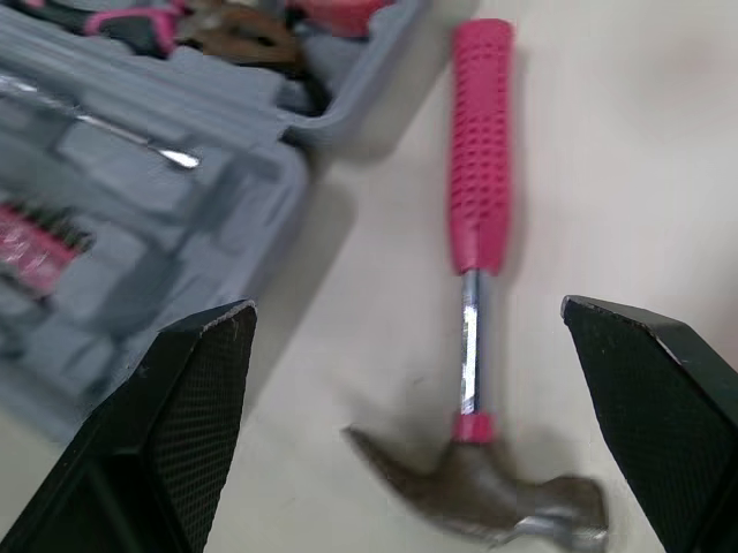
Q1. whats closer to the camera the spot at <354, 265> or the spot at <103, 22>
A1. The spot at <354, 265> is nearer the lens.

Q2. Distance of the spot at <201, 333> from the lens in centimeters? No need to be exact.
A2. That's 7 centimeters.

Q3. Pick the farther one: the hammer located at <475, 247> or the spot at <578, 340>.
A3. Farther: the hammer located at <475, 247>

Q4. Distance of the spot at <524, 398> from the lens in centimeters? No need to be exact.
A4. It's about 14 centimeters away.

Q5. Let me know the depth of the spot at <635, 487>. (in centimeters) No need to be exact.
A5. Approximately 7 centimeters.

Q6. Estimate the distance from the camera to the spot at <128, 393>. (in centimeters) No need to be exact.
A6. The depth is 6 centimeters.

